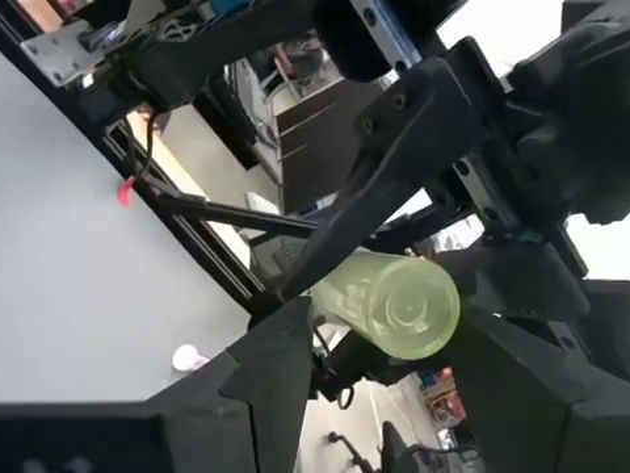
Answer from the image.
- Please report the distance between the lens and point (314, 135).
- Around 5207mm
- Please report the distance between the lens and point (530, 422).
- Around 64mm
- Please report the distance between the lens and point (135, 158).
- Around 544mm
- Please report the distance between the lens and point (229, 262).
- Around 681mm
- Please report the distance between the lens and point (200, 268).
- Around 604mm
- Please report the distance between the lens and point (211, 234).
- Around 665mm
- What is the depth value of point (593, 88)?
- Around 118mm
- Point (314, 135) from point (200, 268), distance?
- Around 4776mm
